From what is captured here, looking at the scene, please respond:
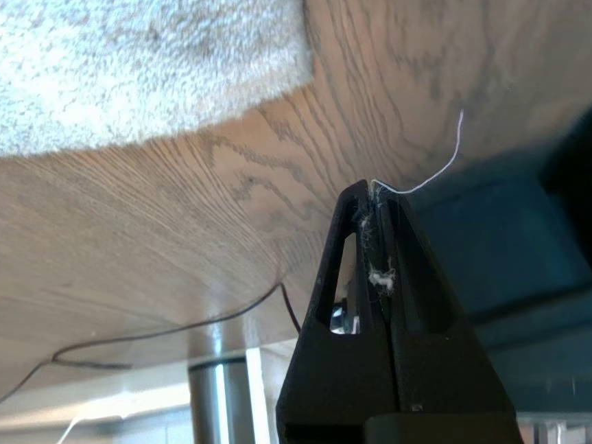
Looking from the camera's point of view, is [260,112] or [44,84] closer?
[44,84]

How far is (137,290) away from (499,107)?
548mm

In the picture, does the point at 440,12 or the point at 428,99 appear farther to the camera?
the point at 428,99

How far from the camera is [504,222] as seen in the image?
0.385 m

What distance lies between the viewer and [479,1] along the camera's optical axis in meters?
0.268

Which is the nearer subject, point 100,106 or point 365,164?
point 100,106

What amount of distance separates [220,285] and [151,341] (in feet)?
1.232

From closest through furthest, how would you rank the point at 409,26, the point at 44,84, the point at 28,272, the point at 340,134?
the point at 44,84, the point at 409,26, the point at 340,134, the point at 28,272

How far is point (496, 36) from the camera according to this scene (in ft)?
0.975

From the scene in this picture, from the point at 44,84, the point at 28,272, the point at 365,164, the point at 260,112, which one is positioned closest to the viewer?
the point at 44,84

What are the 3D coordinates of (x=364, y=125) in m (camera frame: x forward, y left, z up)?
(0.377, -0.059, 0.083)

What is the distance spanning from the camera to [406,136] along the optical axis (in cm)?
40.1

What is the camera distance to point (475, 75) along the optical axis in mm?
334

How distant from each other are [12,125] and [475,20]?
305mm

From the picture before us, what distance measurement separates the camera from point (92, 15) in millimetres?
223

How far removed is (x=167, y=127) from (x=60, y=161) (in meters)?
0.120

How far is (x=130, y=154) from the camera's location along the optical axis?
1.199ft

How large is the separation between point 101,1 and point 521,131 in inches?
14.76

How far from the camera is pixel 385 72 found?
31.7 cm

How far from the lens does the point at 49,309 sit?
69.2cm

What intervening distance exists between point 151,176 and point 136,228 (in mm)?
109

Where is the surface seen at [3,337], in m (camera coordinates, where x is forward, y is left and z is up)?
(0.790, 0.499, -0.198)

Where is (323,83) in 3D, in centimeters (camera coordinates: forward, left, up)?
(32.1, -2.0, 10.1)
